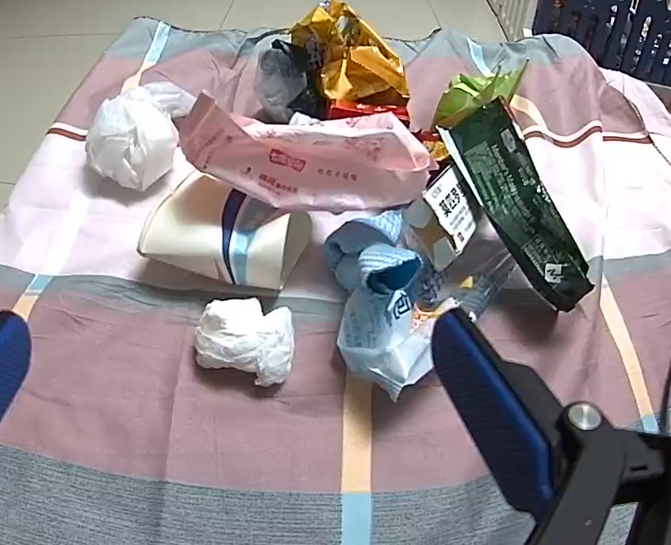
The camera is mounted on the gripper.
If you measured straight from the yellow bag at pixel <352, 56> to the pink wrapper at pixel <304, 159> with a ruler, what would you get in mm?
About 116 mm.
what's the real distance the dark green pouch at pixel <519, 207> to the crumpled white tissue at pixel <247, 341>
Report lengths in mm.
About 180 mm.
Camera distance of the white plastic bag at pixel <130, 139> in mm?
About 311 mm.
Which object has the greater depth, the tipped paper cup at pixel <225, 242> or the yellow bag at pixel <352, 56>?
The yellow bag.
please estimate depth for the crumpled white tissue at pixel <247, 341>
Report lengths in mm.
About 242 mm.
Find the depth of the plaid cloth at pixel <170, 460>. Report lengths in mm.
About 228 mm.
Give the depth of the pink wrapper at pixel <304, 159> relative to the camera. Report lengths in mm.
About 261 mm.
